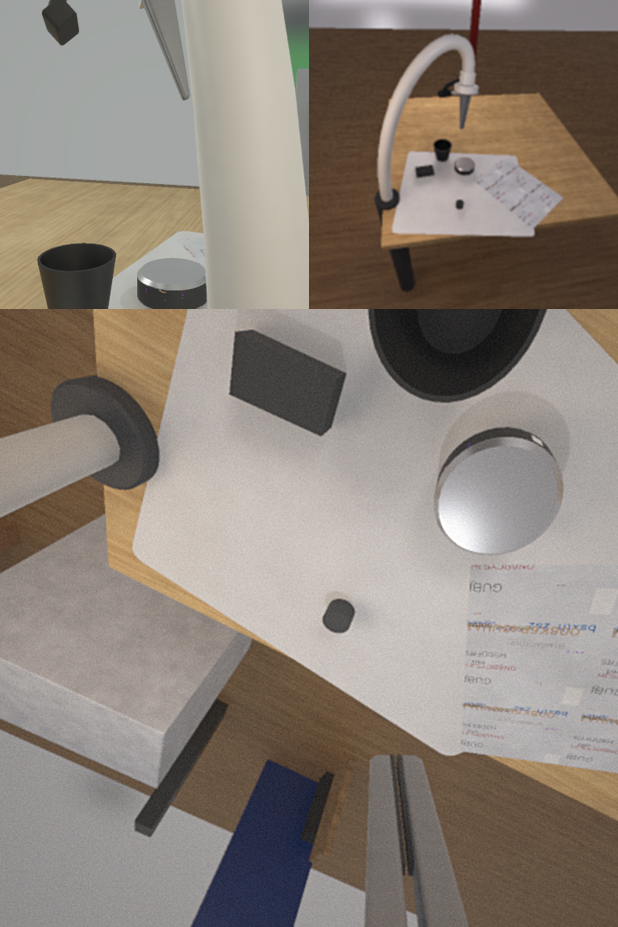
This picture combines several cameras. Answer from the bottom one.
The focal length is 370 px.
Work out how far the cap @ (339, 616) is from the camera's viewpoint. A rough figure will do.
The camera sees the cap @ (339, 616) at a depth of 0.38 m.

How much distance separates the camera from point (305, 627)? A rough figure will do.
In camera coordinates, point (305, 627) has a depth of 0.44 m.

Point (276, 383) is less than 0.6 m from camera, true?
yes

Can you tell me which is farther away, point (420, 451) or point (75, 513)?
Of point (420, 451) and point (75, 513), the camera is farther from point (75, 513).

